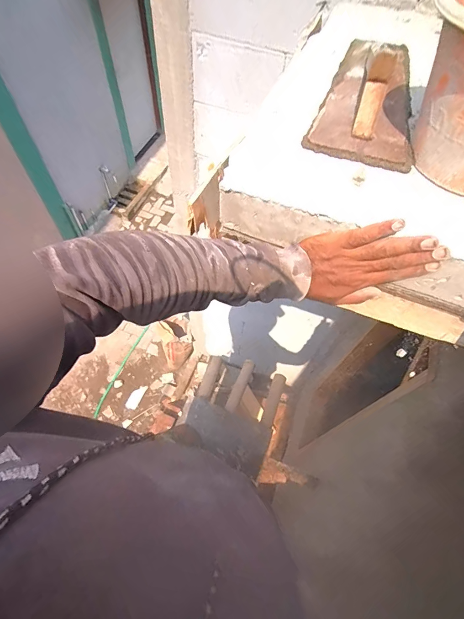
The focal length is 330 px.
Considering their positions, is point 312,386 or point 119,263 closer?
point 119,263

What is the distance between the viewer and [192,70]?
112.6cm

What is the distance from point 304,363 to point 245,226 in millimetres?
2332

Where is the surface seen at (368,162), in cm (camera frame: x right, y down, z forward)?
(19.8, -21.2, 47.8)

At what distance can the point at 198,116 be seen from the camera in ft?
4.07

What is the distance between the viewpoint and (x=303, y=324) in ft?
7.07

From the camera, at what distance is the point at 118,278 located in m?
0.33

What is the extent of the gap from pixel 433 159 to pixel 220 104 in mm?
968

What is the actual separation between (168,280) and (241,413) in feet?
3.94

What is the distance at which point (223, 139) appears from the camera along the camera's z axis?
4.306ft

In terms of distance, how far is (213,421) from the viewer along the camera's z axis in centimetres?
145.6

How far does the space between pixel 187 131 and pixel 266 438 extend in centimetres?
130.1

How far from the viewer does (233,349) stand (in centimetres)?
296.4

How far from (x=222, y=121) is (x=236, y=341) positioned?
5.960 feet

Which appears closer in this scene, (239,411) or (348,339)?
(239,411)

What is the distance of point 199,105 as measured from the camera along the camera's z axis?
3.942 feet

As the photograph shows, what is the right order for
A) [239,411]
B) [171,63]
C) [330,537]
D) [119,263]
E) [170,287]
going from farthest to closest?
1. [239,411]
2. [171,63]
3. [330,537]
4. [170,287]
5. [119,263]

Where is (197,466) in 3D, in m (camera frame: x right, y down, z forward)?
(-0.040, 0.181, 0.380)

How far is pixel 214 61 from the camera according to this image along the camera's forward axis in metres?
1.07

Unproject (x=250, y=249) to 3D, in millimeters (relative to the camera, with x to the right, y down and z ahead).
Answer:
(24, -75, 415)

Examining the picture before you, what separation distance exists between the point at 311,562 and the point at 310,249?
105.4 cm

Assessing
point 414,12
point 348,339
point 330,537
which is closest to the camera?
point 414,12

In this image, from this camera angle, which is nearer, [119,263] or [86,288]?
[86,288]
